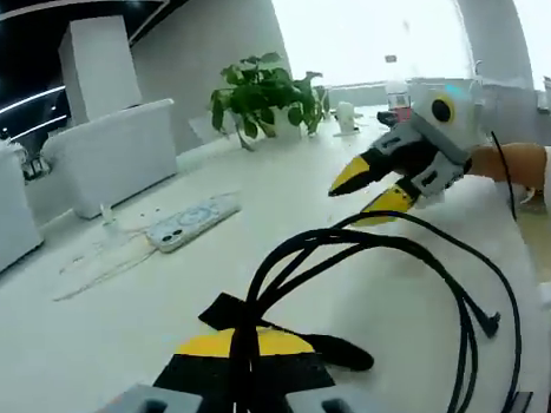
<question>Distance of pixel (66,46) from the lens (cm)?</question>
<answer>Its depth is about 167.0 cm.</answer>
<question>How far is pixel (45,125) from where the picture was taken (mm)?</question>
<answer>Roughly 3259 mm from the viewpoint.</answer>
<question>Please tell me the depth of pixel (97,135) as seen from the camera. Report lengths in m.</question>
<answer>0.484 m from the camera.</answer>
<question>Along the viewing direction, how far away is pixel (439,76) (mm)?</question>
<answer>Roughly 1598 mm from the viewpoint.</answer>
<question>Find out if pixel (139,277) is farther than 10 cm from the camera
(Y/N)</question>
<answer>Y</answer>
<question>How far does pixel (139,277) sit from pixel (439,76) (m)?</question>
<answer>About 2.427 m apart.</answer>
